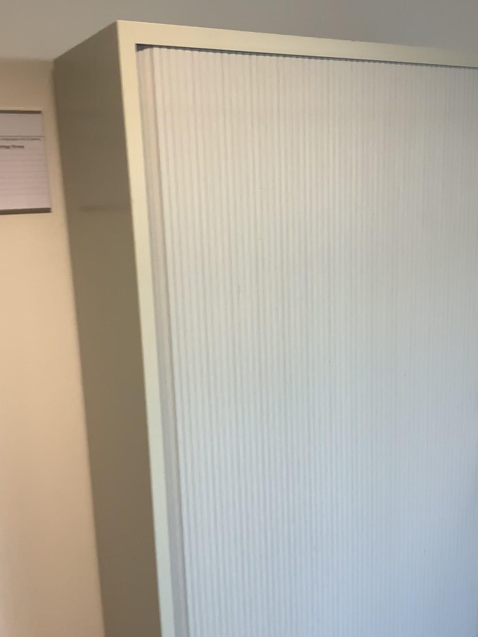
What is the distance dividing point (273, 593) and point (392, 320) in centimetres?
67

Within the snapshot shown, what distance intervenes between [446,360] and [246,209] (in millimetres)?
693

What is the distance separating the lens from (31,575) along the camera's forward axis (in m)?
1.60

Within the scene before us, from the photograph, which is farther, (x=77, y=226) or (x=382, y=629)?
(x=382, y=629)

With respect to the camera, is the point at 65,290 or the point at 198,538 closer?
the point at 198,538

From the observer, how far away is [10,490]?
153cm

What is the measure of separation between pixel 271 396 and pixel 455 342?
0.55 m

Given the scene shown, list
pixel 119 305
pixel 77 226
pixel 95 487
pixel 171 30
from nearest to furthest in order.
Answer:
pixel 171 30 → pixel 119 305 → pixel 77 226 → pixel 95 487

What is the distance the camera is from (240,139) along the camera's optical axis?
1.22 metres

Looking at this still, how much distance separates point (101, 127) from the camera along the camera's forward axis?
1.21 meters

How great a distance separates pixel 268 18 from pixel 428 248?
0.73 m

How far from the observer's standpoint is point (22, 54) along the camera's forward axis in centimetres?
139

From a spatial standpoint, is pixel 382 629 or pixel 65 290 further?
pixel 382 629

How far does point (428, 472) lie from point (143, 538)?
758mm

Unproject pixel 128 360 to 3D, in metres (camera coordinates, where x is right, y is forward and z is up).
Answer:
(-0.21, 1.26, -0.08)

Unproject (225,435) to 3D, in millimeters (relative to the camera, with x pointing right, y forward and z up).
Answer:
(-27, 1320, -238)

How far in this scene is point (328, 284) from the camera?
1.38 m

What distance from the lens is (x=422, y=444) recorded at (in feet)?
5.31

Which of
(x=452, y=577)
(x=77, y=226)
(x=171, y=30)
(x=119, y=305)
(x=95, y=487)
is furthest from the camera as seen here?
(x=452, y=577)

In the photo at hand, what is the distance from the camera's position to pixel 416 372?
1.56m

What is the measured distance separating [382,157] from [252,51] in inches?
14.9

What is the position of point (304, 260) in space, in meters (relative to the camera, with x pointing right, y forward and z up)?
(0.14, 1.34, 0.12)

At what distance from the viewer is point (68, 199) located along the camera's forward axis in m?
1.47
